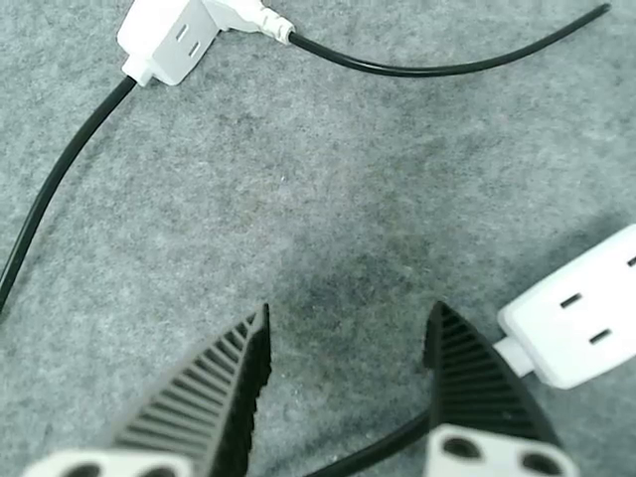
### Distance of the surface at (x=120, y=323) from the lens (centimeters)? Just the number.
17.3

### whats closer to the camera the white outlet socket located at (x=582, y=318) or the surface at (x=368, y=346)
white outlet socket located at (x=582, y=318)

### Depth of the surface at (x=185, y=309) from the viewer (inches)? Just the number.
6.6

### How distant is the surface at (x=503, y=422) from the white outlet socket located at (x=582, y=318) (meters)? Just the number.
0.067

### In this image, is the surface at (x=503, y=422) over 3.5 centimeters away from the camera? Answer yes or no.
yes

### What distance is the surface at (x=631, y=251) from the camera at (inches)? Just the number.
5.2

